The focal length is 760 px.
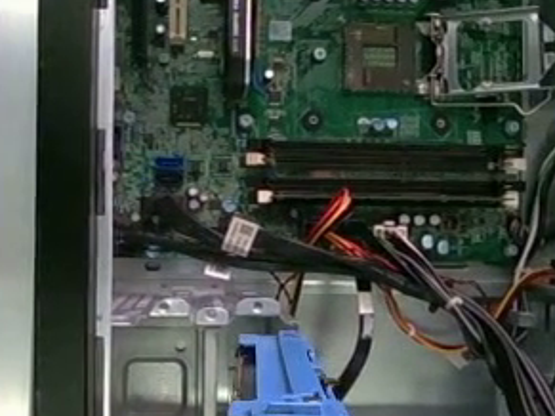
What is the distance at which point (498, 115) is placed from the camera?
0.452 metres

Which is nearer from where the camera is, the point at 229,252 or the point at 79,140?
the point at 79,140

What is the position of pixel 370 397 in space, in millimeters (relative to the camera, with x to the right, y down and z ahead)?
(56, 114, 454)

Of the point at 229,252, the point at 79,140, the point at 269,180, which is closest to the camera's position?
the point at 79,140

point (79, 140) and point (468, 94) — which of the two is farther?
point (468, 94)

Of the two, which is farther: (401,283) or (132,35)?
(132,35)

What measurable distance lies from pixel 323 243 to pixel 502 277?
0.428 feet

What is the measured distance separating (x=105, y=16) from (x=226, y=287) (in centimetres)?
18.0

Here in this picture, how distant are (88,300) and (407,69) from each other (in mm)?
253

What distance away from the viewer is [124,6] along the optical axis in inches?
16.76

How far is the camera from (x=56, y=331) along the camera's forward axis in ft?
0.869

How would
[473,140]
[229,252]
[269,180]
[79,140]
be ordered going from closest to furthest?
1. [79,140]
2. [229,252]
3. [269,180]
4. [473,140]

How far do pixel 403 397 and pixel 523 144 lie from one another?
0.551 feet

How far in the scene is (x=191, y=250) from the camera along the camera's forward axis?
373 millimetres

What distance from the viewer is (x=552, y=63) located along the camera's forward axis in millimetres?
428

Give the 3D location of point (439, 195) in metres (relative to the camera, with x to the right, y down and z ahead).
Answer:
(0.091, -0.007, 0.434)

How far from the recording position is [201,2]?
0.430 m

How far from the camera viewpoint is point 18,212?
431 mm

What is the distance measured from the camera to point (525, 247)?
1.459ft

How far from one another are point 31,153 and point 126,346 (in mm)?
124

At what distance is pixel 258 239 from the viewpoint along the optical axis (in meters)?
0.360

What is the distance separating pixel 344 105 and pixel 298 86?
0.094 ft

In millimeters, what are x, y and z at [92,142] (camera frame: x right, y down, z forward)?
(-66, -24, 271)
